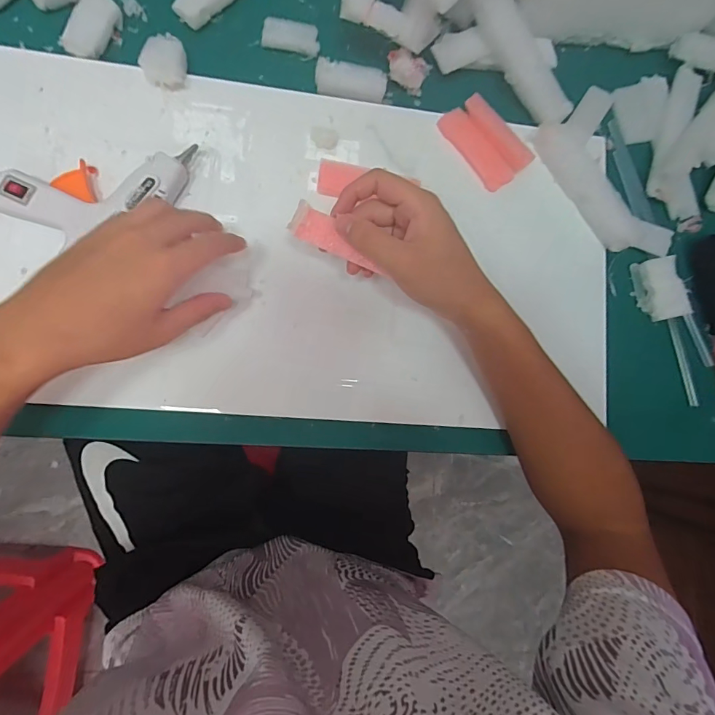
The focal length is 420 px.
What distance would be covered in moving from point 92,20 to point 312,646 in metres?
0.540

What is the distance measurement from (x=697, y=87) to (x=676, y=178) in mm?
121

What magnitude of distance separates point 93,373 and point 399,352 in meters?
0.254

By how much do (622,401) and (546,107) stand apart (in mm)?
325

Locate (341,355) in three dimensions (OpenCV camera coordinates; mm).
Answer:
(-15, -2, 371)

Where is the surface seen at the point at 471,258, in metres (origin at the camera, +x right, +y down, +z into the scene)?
(0.083, -0.072, 0.304)

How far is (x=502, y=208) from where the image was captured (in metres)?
0.404

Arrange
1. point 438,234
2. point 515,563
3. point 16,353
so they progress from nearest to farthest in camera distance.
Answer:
1. point 16,353
2. point 438,234
3. point 515,563

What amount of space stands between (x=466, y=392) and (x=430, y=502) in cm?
84.9

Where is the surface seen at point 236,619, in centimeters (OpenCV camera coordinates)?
(-8.8, 18.9, 30.0)

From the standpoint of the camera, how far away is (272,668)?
243 millimetres

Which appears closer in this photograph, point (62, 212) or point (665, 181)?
point (62, 212)

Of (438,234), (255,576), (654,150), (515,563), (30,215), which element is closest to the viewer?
(438,234)

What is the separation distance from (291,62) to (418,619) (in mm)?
488

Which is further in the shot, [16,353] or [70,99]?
[70,99]

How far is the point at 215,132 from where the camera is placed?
0.373m

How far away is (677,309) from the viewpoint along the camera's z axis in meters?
0.410

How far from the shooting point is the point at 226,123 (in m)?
0.376

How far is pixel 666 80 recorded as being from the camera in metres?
0.437

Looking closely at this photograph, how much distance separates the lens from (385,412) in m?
0.372

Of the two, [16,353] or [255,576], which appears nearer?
[16,353]

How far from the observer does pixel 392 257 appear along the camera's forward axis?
11.70 inches

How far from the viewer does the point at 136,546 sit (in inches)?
18.06
